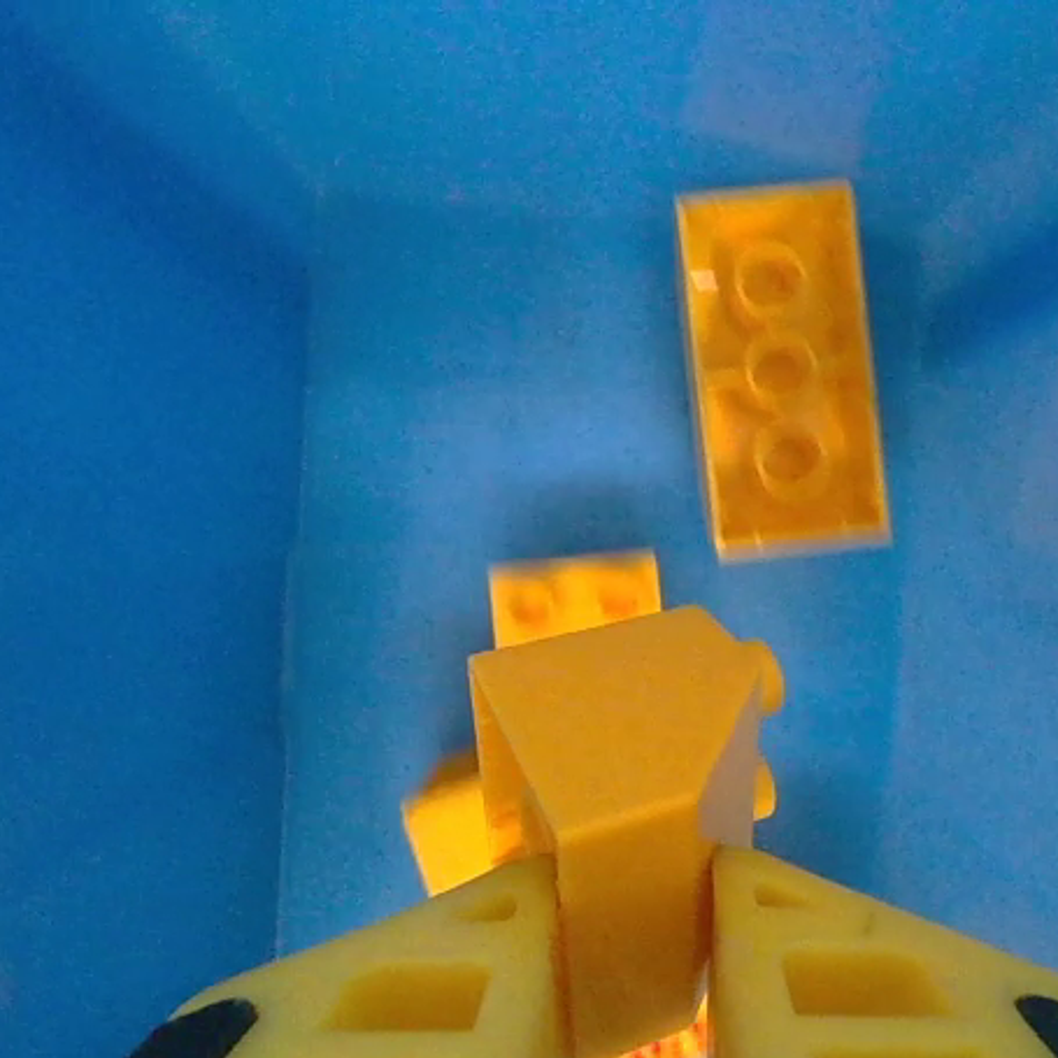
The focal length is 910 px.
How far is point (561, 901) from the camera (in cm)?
8.1
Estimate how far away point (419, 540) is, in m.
0.19
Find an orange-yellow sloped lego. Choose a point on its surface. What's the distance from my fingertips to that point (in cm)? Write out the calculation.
Where the fingertips would meet: at (636, 903), depth ≈ 9.3 cm
Orange-yellow sloped lego: at (619, 738), depth ≈ 8.9 cm
Forward = object depth - fingertip depth = 8.9 - 9.3 = -0.4 cm
Right of the fingertips ≈ -0.2 cm
Down from the fingertips ≈ -1.8 cm
Distance = √(forward² + right² + down²) = √((-0.4)² + (-0.2)² + (-1.8)²) = 1.9 cm
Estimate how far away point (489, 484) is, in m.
0.19
